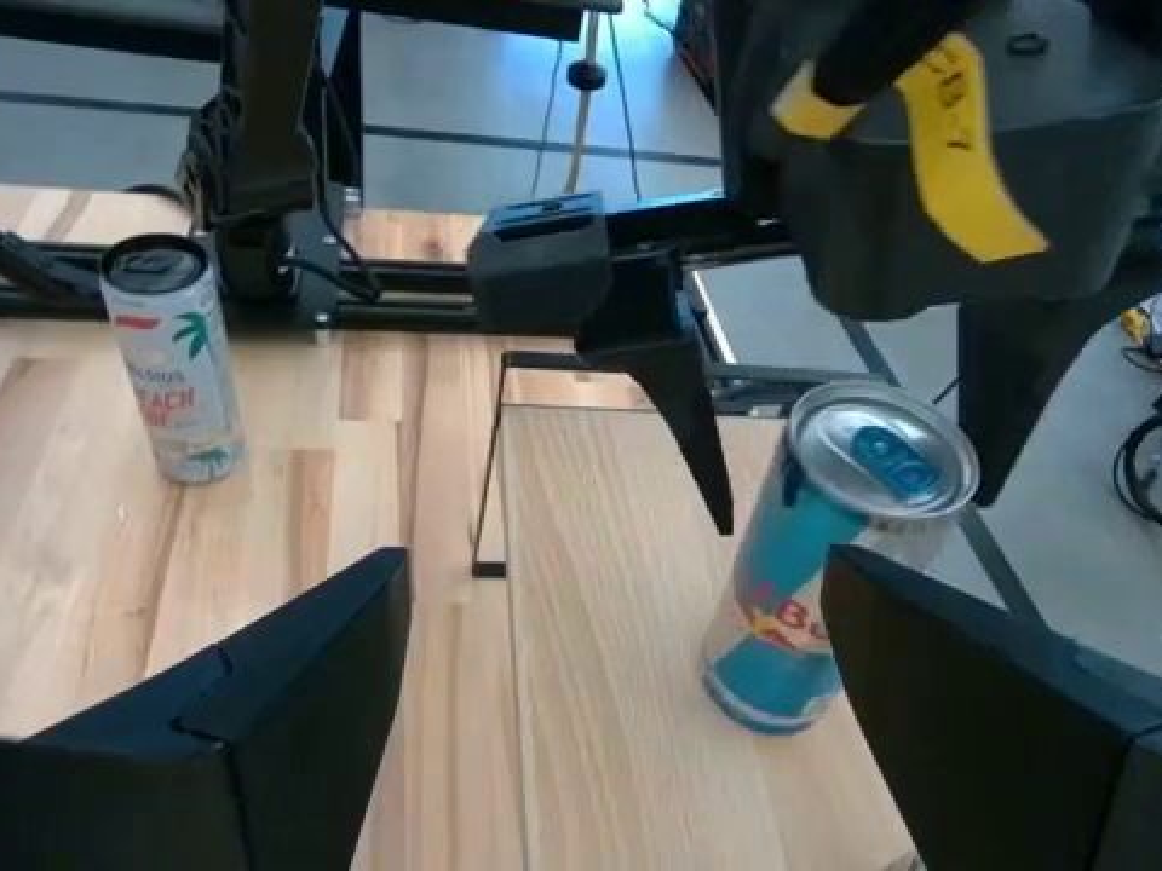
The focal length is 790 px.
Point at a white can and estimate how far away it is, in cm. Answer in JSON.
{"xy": [158, 269], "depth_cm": 42.0}
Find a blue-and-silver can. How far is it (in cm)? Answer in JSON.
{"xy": [875, 470], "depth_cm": 22.0}
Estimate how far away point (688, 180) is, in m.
2.706
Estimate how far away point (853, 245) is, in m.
0.136
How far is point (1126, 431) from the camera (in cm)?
212.2
